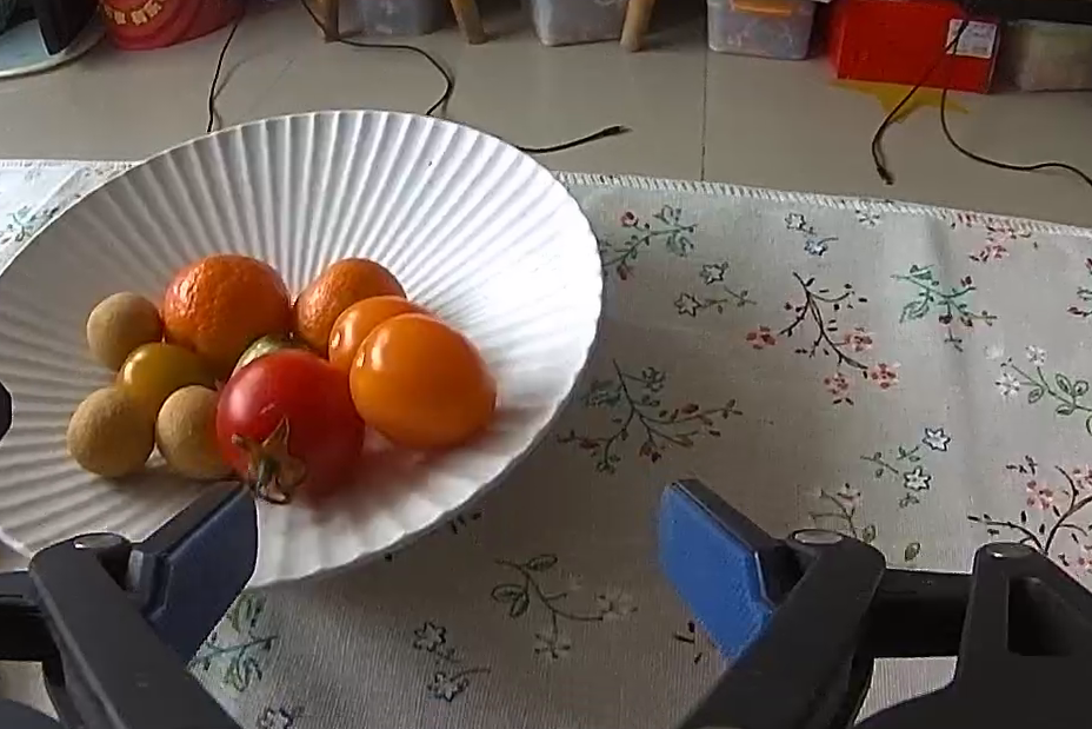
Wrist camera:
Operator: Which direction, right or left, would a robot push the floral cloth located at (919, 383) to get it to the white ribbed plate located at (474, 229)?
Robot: Left.
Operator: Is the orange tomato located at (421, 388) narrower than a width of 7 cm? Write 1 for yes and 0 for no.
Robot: 1
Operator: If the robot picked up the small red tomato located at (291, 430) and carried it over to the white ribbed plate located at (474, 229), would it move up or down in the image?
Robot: Up.
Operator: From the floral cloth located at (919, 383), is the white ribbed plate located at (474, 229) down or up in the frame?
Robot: Up.
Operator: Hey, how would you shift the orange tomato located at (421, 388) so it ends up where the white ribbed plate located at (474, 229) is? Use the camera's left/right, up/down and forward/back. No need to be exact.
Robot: Right 1 cm, up 4 cm, forward 9 cm.
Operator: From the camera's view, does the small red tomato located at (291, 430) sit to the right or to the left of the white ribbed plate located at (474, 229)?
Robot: Left.
